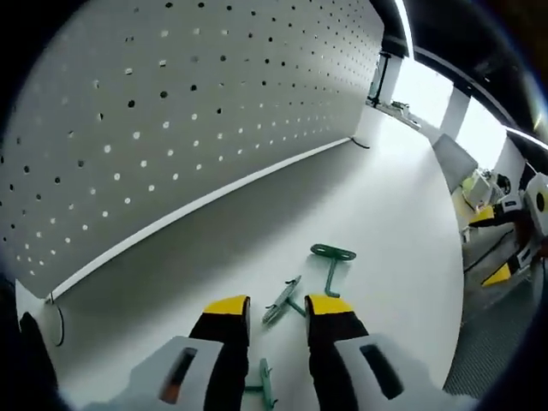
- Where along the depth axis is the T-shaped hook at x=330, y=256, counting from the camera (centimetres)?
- 16.4 centimetres
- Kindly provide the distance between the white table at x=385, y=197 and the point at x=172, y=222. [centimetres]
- 31.3 centimetres
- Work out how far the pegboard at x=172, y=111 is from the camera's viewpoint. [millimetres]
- 109 millimetres
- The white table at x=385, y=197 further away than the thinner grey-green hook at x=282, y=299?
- Yep
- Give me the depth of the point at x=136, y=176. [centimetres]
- 11.7 centimetres
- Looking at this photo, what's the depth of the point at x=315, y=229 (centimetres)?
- 19.6 centimetres
